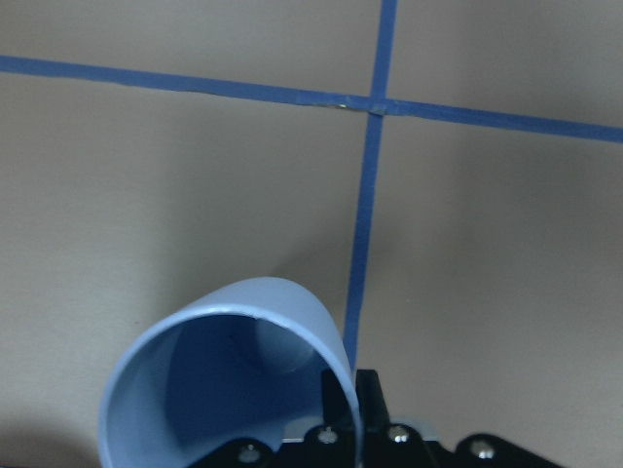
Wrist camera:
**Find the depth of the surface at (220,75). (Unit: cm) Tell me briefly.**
The surface at (220,75) is at a depth of 24.9 cm.

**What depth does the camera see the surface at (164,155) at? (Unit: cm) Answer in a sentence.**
From where the picture was taken, the surface at (164,155) is about 24.6 cm away.

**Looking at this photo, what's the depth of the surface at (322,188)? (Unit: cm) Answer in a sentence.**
The distance between the camera and the surface at (322,188) comes out to 25.3 cm.

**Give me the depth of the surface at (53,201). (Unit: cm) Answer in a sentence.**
The range from the camera to the surface at (53,201) is 24.1 cm.

